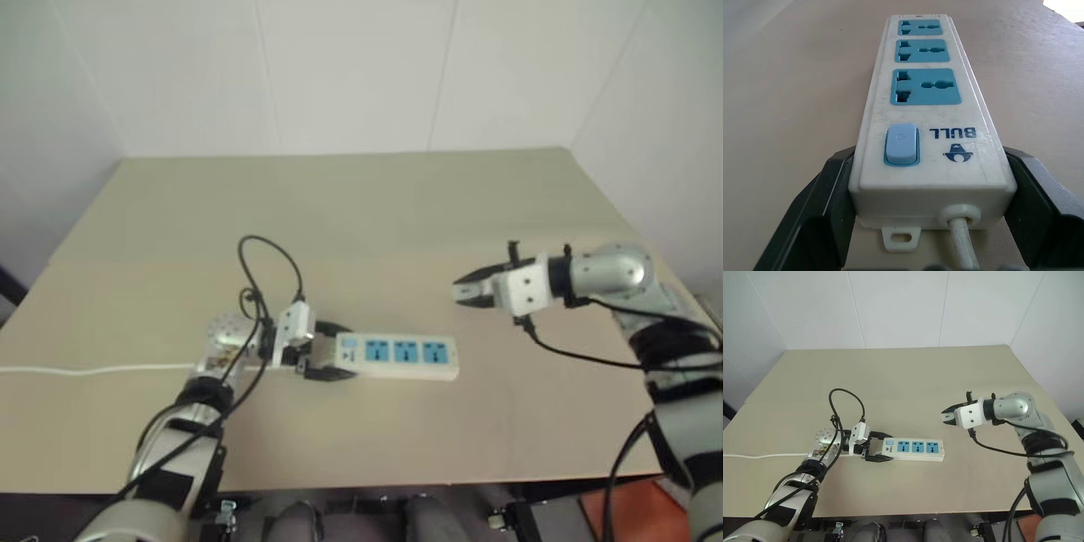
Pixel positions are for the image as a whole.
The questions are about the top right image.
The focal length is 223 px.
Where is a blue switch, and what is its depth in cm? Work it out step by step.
Pixel: (902, 144)
Edges: (885, 144), (917, 144)
Span in pixels = 917 - 885 = 32 px
Physical span ≈ 1.2 cm
Depth = focal length * physical span / span in pixels = 223 * 1.2 / 32 = 8.4 cm
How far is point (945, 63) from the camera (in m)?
0.13
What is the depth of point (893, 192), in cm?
7.3
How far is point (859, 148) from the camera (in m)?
0.09
